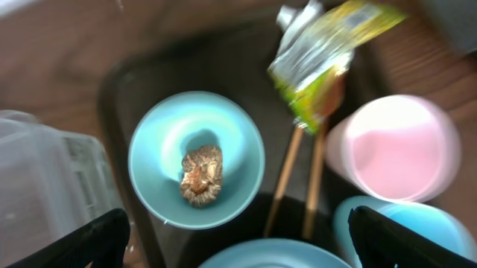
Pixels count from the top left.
Compare the small light-blue bowl seen at (196, 119) and the black tray seen at (218, 62): which one is farther from the gripper's fingertips? black tray
Is the tool center point of the end effector to the left of the light-blue cup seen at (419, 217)? yes
is the light-blue cup down or up from the black tray seen at (218, 62) in the frame down
To get the small light-blue bowl seen at (196, 119) over to the light-blue cup, would it have to move closer to the camera or farther from the camera? closer
